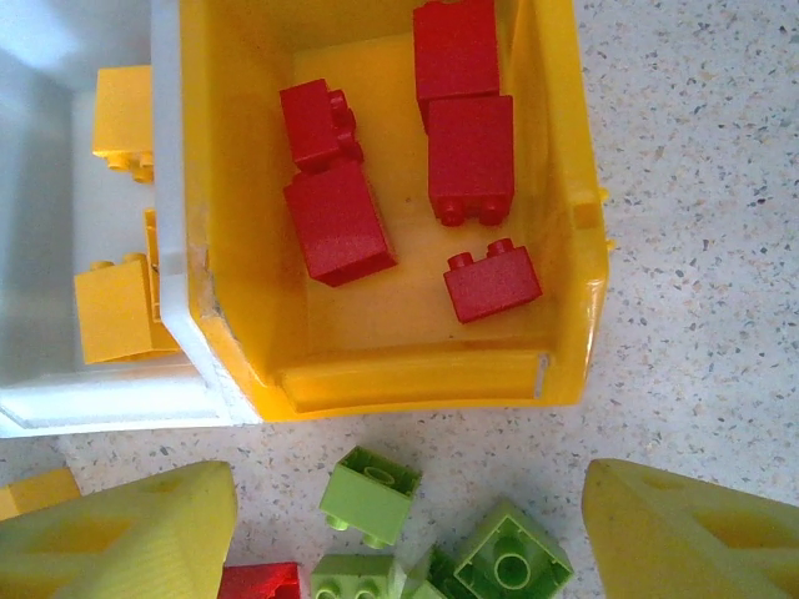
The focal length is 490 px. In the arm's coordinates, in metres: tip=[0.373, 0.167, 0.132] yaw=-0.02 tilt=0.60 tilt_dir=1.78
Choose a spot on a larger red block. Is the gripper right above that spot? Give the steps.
Larger red block: pixel (331, 206)
Spot straight below the gripper: (449, 419)
Gap right in the picture ≈ -0.041 m
Gap up in the picture ≈ 0.083 m
Picture right, in the arm's axes = (cos(yaw), sin(yaw)) = (cos(-0.02), sin(-0.02)) = (1.000, -0.020)
Picture up, in the arm's axes = (-sin(yaw), cos(yaw)) = (0.020, 1.000)
Move = gap right * picture right + gap up * picture up = -0.041 * (1.000, -0.020) + 0.083 * (0.020, 1.000) = (-0.039, 0.084) m
Goal = tip + move = (0.373, 0.167) + (-0.039, 0.084) = (0.334, 0.251) m
Length of the move = sqrt((-0.039)^2 + 0.084^2) = 0.093 m
Lined up (within 0.02 m)? 0.093 >= 0.02, so no
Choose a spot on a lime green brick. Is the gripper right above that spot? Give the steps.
Lime green brick: pixel (342, 577)
Spot straight below the gripper: (449, 419)
Gap right in the picture ≈ -0.043 m
Gap up in the picture ≈ -0.060 m
Picture right, in the arm's axes = (cos(yaw), sin(yaw)) = (cos(-0.02), sin(-0.02)) = (1.000, -0.020)
Picture up, in the arm's axes = (-sin(yaw), cos(yaw)) = (0.020, 1.000)
Move = gap right * picture right + gap up * picture up = -0.043 * (1.000, -0.020) + (-0.060) * (0.020, 1.000) = (-0.044, -0.059) m
Goal = tip + move = (0.373, 0.167) + (-0.044, -0.059) = (0.329, 0.108) m
Length of the move = sqrt((-0.044)^2 + (-0.059)^2) = 0.074 m
Lined up (within 0.02 m)? 0.074 >= 0.02, so no
